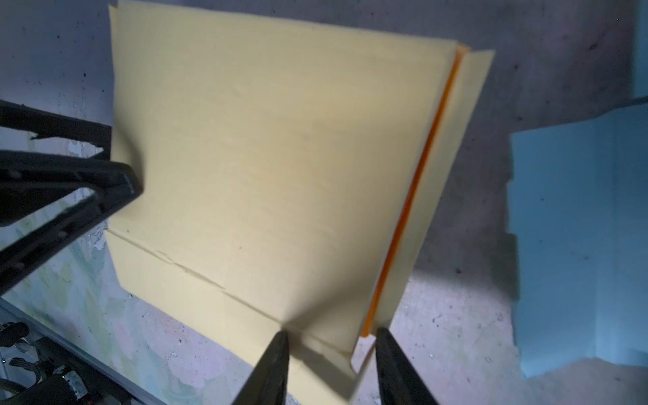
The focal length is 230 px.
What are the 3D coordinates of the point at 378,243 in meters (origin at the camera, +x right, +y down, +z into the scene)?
(0.016, 0.010, 0.075)

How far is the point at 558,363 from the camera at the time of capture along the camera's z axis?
9.9 cm

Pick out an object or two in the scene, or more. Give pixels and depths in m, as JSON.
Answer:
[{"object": "folded wall", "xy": [353, 336], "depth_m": 0.083}]

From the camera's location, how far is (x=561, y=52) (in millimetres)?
89

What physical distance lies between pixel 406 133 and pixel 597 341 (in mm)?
124

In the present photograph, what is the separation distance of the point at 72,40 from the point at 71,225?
19.6cm

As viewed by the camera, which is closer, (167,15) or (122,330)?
(167,15)

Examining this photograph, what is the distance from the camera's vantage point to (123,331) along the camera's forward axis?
0.254m

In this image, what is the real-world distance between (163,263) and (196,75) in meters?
0.085

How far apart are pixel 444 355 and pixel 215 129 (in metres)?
0.158

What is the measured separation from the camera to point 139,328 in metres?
0.241

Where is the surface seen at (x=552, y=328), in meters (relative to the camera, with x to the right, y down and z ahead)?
(0.093, 0.045, 0.095)

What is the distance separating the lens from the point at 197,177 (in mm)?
98

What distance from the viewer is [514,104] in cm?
9.7

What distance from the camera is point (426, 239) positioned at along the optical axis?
120 millimetres

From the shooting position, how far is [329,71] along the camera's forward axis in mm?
73

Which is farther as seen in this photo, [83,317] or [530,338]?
[83,317]
